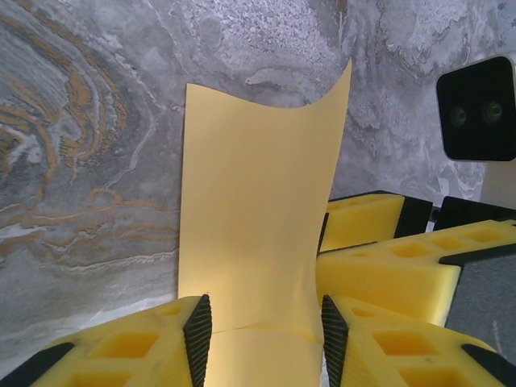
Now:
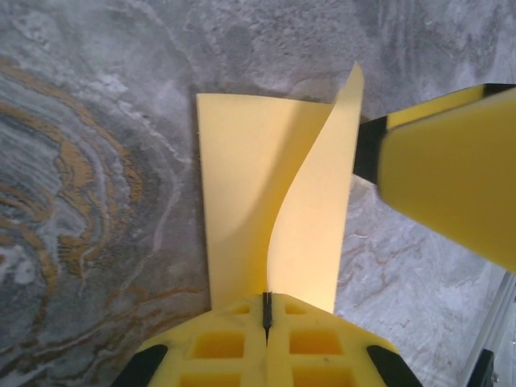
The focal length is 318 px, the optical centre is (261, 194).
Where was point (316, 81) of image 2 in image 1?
[277, 71]
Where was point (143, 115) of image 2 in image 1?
[132, 67]
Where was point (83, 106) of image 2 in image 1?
[90, 51]
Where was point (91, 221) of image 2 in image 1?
[86, 132]
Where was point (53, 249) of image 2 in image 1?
[56, 144]
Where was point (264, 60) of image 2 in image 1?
[231, 47]
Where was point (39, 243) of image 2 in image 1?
[47, 138]
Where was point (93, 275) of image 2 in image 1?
[82, 171]
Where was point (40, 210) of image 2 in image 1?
[51, 115]
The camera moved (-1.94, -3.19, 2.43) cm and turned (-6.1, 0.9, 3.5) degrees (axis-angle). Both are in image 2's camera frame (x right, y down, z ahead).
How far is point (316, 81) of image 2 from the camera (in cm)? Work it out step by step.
Same point in image 1: (277, 71)
Lens distortion: small
Without the rotation = (277, 71) rotated by (6.1, -0.9, -3.5) degrees = (264, 30)
Shift in x = 264 - 316 = -52 px
Pixels from centre = 264 - 261 = 3 px
Depth = (focal length * move right - pixels from centre * move ahead) / shift = (318 * (-1.94) - 3 * 2.43) / (-52) = (-616.92 - 7.29) / (-52) = -624.21 / (-52) = 12.0 cm
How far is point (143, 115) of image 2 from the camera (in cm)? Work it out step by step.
Same point in image 1: (132, 67)
Lens distortion: small
Without the rotation = (132, 67) rotated by (6.1, -0.9, -3.5) degrees = (111, 34)
Shift in y = 34 - 115 = -81 px
Pixels from centre = 34 - 194 = -160 px
Depth = (focal length * move down - pixels from centre * move ahead) / shift = (318 * (-3.19) - (-160) * 2.43) / (-81) = (-1014.42 - (-388.8)) / (-81) = -625.62 / (-81) = 7.7 cm
